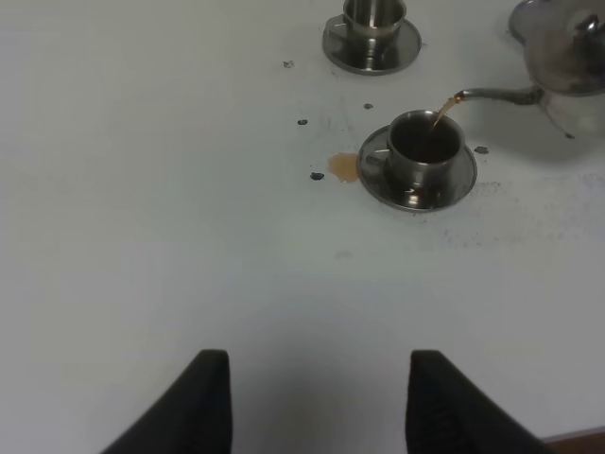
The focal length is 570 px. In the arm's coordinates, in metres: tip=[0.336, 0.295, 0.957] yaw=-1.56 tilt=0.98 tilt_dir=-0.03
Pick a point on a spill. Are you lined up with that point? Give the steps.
Spill: pixel (342, 167)
Going straight down, the gripper lands: below the image
Offset right in the image ≈ 0.042 m
Offset up in the image ≈ 0.251 m
Image right, in the arm's axes = (cos(yaw), sin(yaw)) = (cos(-1.56), sin(-1.56)) = (0.011, -1.000)
Image up, in the arm's axes = (-sin(yaw), cos(yaw)) = (1.000, 0.011)
Move = offset right · image right + offset up · image up = 0.042 · (0.011, -1.000) + 0.251 · (1.000, 0.011) = (0.251, -0.039) m
Goal = tip + move = (0.336, 0.295) + (0.251, -0.039) = (0.587, 0.256) m
Distance to move = √(0.251² + (-0.039)²) = 0.254 m
Lined up (within 0.02 m)? 0.254 ≥ 0.02, so no
